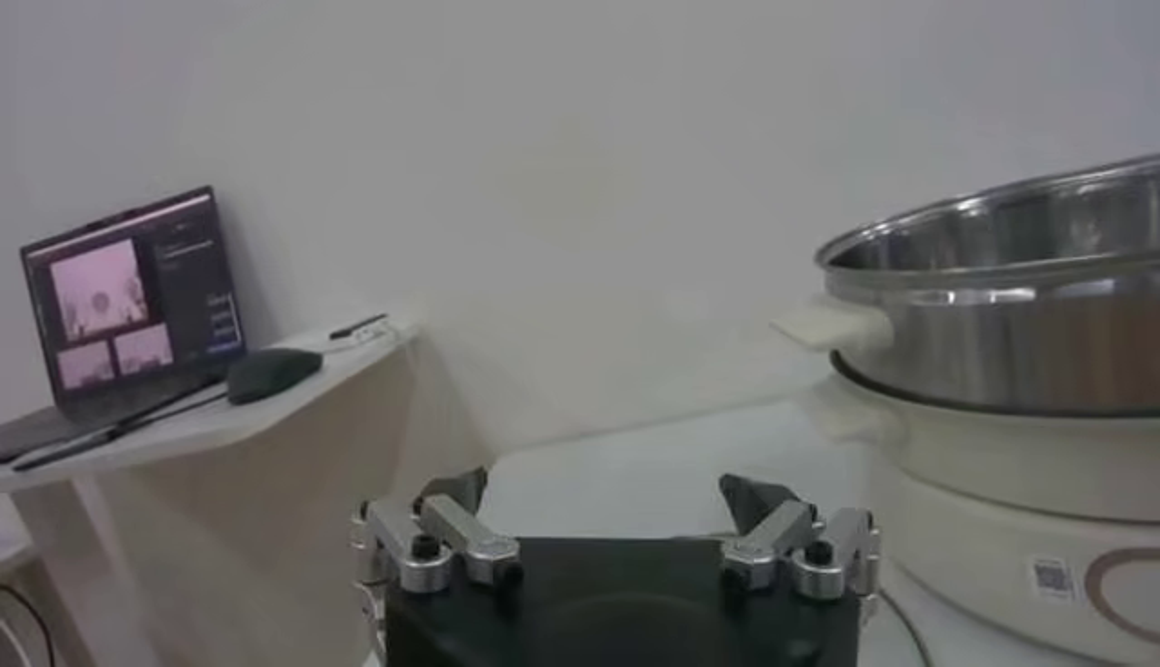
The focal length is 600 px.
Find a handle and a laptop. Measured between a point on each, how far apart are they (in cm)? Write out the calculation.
Handle: at (831, 325), depth: about 34.6 cm
Laptop: at (131, 281), depth: about 85.7 cm
Difference across the image: about 80.3 cm
Depth difference = 85.7 - 34.6 = 51.1 cm
Distance = sqrt(difference across the image^2 + depth difference^2) = sqrt(80.3^2 + 51.1^2) = 95.2 cm
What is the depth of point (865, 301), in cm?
34.1
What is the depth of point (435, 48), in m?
0.730
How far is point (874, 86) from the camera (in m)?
0.643
